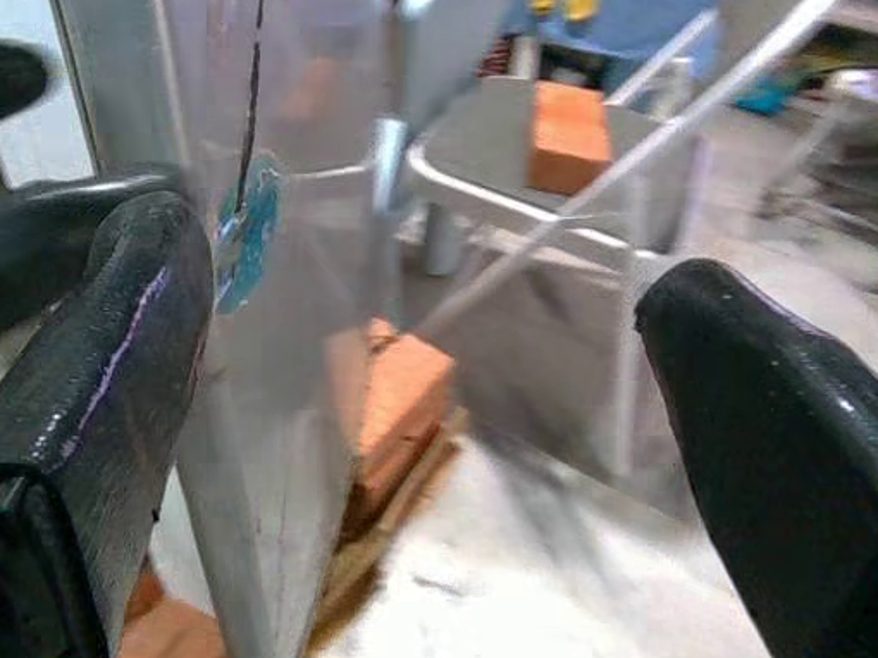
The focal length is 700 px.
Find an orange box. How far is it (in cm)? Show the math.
Pixel: (568, 154)
Opposite edges: (532, 135), (607, 143)
Size in pixels = sqrt((607 - 532)^2 + (143 - 135)^2) = 75 px
Real size ≈ 9.7 cm
Depth = focal length * real size / size in pixels = 700 * 9.7 / 75 = 90.5 cm
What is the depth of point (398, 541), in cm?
92.3
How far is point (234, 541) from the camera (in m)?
0.437
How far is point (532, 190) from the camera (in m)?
0.888
